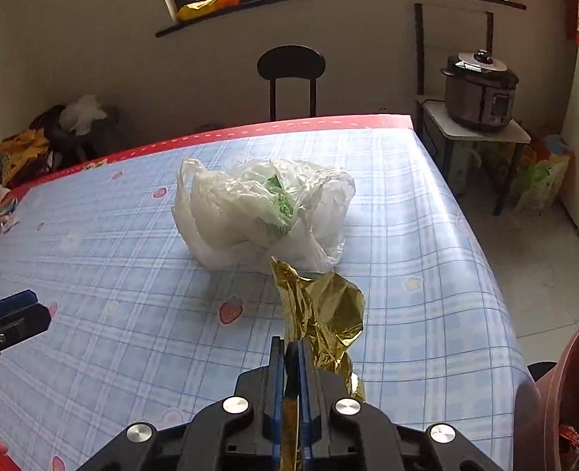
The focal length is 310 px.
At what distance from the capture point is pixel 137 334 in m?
0.296

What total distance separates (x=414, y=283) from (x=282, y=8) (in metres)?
1.199

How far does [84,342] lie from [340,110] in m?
1.339

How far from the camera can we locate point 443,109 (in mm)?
1073

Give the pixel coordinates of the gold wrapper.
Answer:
(323, 313)

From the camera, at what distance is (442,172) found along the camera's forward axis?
3.699ft

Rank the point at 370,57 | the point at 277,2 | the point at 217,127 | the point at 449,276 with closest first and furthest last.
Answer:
the point at 449,276, the point at 277,2, the point at 370,57, the point at 217,127

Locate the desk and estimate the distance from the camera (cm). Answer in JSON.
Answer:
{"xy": [127, 253], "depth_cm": 39.1}

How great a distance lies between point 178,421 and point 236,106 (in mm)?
1341

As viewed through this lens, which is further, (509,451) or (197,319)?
(197,319)

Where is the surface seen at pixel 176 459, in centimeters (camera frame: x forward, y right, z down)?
(5.6, -2.7, 5.3)

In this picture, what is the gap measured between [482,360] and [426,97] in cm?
132.8

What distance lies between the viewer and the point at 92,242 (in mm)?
432

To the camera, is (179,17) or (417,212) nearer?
(417,212)

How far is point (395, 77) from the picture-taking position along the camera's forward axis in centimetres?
118.8

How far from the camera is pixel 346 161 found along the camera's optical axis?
0.418m

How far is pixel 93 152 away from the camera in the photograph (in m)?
1.282

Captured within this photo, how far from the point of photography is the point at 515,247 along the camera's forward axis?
3.539 feet

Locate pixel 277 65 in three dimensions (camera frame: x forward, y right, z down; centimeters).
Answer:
(91.0, -3.9, -55.9)
